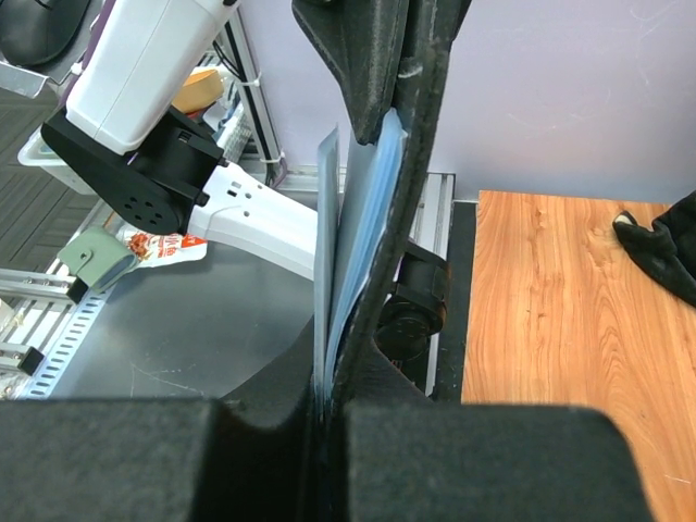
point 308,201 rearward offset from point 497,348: 19.2 cm
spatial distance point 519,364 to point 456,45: 40.1 cm
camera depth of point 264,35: 62.5 cm
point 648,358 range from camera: 52.0 cm
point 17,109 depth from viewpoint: 271.0 cm
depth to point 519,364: 53.5 cm
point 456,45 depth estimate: 58.4 cm
